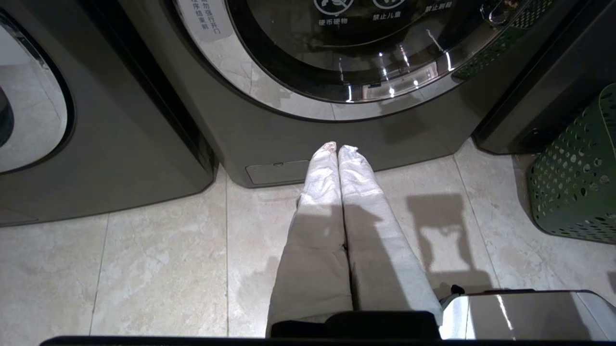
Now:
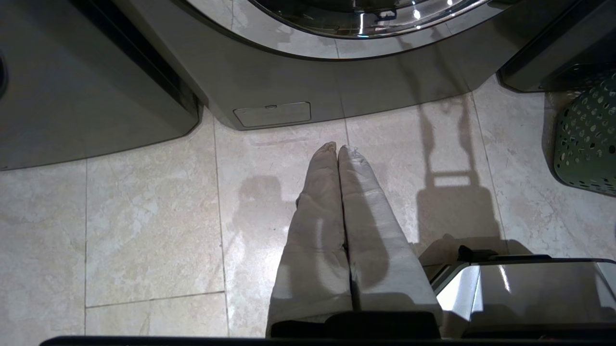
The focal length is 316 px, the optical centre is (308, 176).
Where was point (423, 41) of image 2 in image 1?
[401, 106]
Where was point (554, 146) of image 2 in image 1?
[530, 200]
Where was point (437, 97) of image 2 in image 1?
[423, 158]
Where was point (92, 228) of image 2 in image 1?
[105, 278]
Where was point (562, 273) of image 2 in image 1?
[546, 303]
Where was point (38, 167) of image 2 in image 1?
[64, 221]
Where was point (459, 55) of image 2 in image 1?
[433, 119]
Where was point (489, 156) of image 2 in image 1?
[475, 209]
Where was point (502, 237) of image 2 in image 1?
[497, 285]
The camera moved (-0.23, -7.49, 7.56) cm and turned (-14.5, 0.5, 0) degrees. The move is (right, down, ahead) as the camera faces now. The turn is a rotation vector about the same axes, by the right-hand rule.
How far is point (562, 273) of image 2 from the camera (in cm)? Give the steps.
Same point in image 1: (546, 303)
Lens distortion: small
Corrected for the turn = (546, 303) rotated by (14.5, -0.5, 0) degrees = (527, 217)
Parallax in y = 217 - 273 = -56 px
Pixels from centre = 217 - 176 = 41 px
Depth = (focal length * move down - pixels from centre * move ahead) / parallax = (316 * (-7.49) - 41 * 7.56) / (-56) = (-2366.84 - 309.96) / (-56) = -2676.8 / (-56) = 47.8 cm
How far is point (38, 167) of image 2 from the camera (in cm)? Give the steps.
Same point in image 1: (64, 221)
Lens distortion: small
Corrected for the turn = (64, 221) rotated by (14.5, -0.5, 0) degrees = (61, 141)
Parallax in y = 141 - 167 = -26 px
Pixels from centre = 141 - 176 = -35 px
Depth = (focal length * move down - pixels from centre * move ahead) / parallax = (316 * (-7.49) - (-35) * 7.56) / (-26) = (-2366.84 - (-264.6)) / (-26) = -2102.24 / (-26) = 80.9 cm
